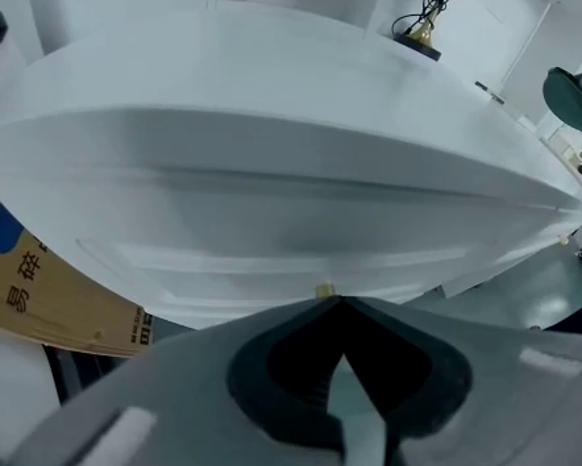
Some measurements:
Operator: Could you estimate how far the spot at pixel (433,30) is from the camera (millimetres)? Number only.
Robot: 289
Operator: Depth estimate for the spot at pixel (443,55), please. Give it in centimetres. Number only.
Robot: 33.8
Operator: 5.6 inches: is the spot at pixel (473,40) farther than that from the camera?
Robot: yep
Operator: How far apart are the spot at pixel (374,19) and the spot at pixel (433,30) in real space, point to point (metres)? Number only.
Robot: 0.361
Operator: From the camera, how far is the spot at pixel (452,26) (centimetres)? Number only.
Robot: 26.1
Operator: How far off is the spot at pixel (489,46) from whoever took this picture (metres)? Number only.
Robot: 0.264
